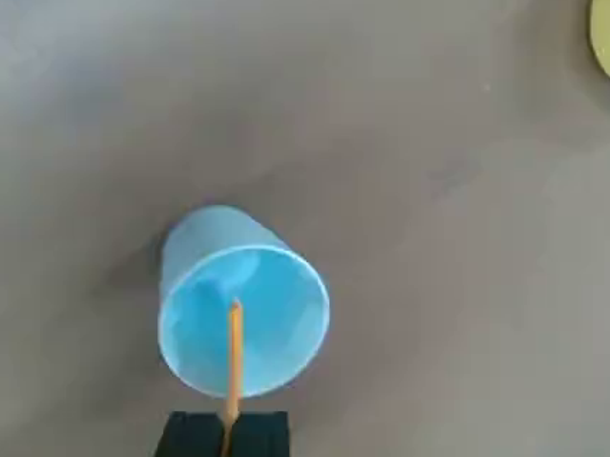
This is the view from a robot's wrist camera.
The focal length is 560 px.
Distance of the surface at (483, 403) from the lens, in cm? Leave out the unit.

41.5

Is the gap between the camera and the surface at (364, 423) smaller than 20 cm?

no

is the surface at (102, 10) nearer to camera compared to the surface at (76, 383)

yes

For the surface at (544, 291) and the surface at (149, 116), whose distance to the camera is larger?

surface at (544, 291)

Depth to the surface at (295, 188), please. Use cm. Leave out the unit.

31.5

